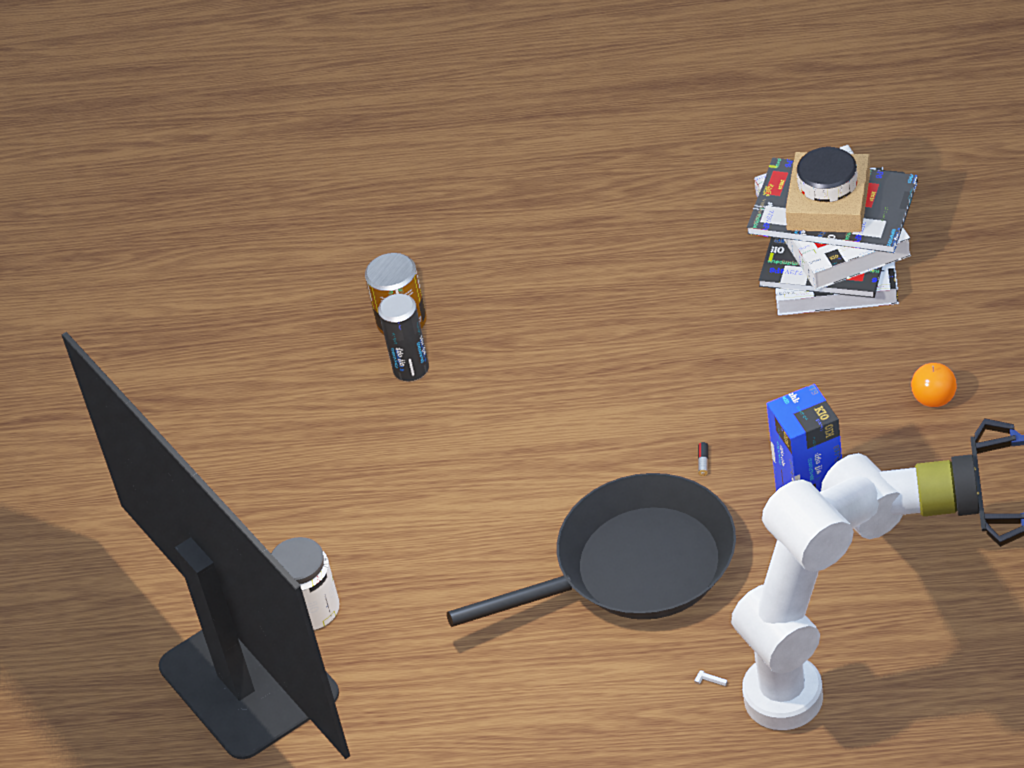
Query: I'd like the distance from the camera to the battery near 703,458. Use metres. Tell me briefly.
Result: 4.26 m.
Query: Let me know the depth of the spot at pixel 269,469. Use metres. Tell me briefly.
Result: Estimated at 4.37 m.
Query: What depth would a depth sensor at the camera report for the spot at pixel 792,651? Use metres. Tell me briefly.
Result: The spot at pixel 792,651 sits about 3.85 m away.
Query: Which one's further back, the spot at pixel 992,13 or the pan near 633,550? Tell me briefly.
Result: The spot at pixel 992,13, it's more distant.
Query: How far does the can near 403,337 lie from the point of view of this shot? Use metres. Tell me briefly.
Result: The can near 403,337 sits about 4.37 m away.
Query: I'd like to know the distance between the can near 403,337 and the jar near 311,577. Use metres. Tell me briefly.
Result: Best guess: 0.44 m.
